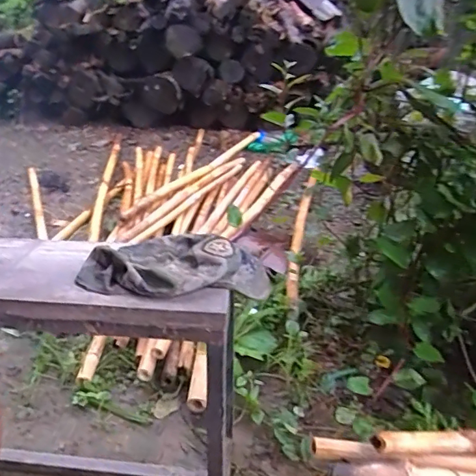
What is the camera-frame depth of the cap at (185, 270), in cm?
70.1
